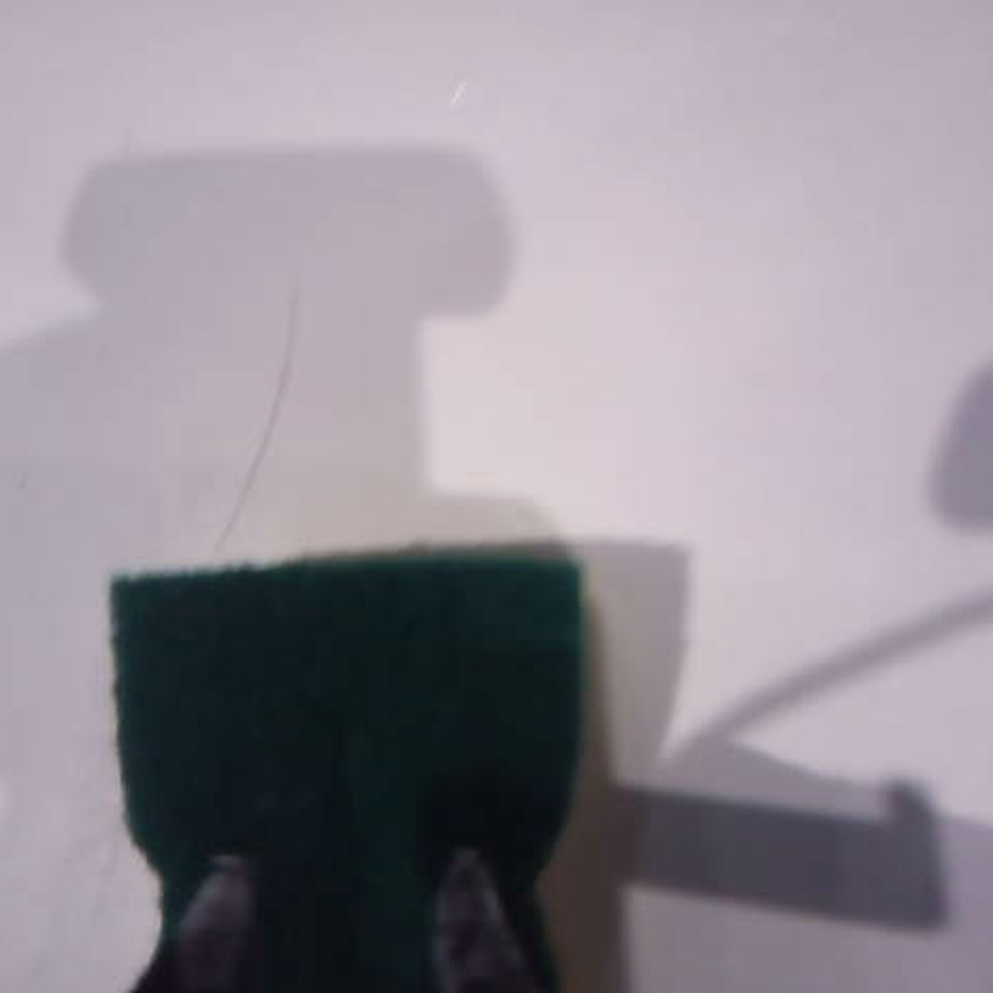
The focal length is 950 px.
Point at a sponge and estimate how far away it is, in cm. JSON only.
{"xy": [341, 721], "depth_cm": 13.2}
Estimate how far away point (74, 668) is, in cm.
17.2
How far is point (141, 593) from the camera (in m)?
0.15
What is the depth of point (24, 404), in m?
0.19
